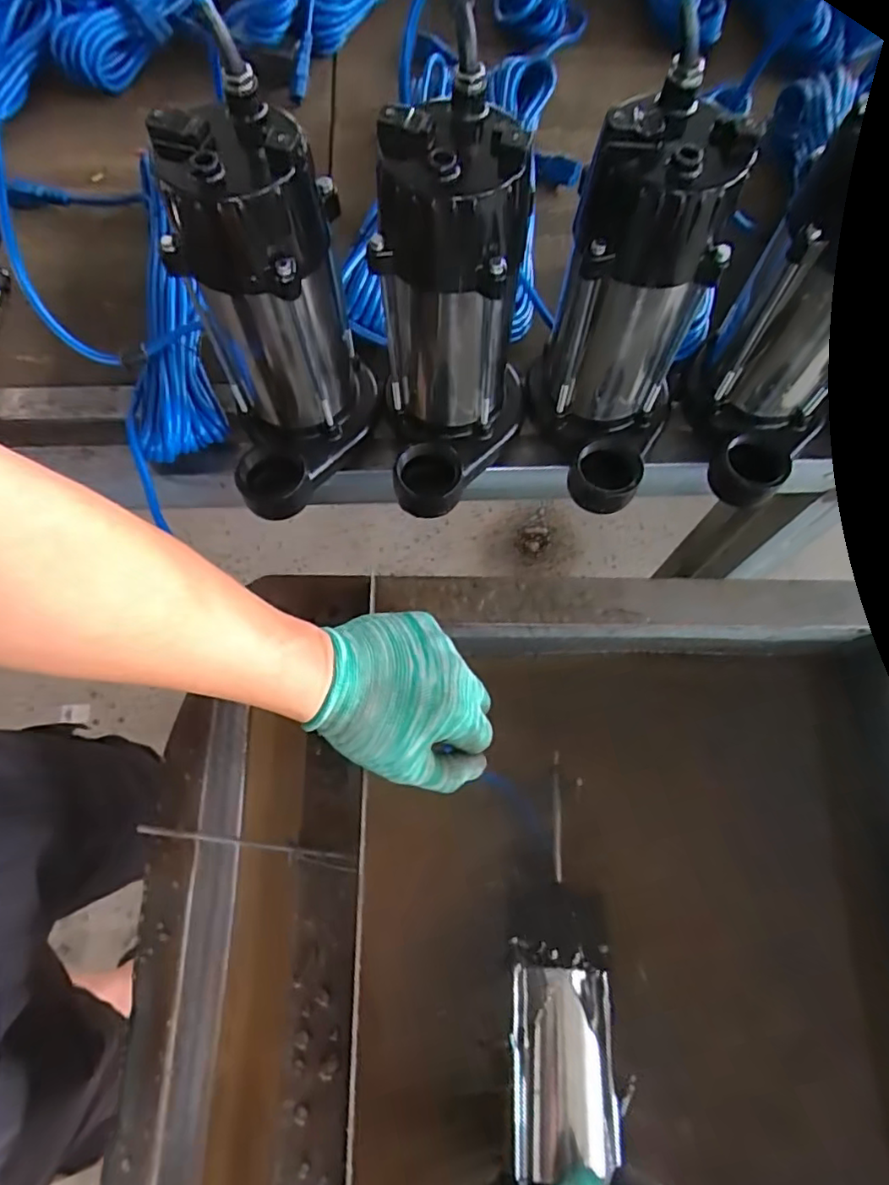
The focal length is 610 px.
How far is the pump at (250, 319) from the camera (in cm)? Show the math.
Opposite edges: (168, 109), (298, 514)
True span ≈ 29.7 cm
Span in the image = √((298 - 168)² + (514 - 109)²) = 425 px
Distance from the camera = focal length × true span / span in the image = 610 × 29.7 / 425 = 42.6 cm
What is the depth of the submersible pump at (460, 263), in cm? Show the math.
Opposite edges: (460, 70), (440, 518)
True span ≈ 31.3 cm
Span in the image = √((460 - 440)² + (518 - 70)²) = 448 px
Distance from the camera = focal length × true span / span in the image = 610 × 31.3 / 448 = 42.6 cm
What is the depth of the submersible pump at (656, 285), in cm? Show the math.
Opposite edges: (702, 61), (578, 505)
True span ≈ 32.9 cm
Span in the image = √((702 - 578)² + (505 - 61)²) = 461 px
Distance from the camera = focal length × true span / span in the image = 610 × 32.9 / 461 = 43.5 cm
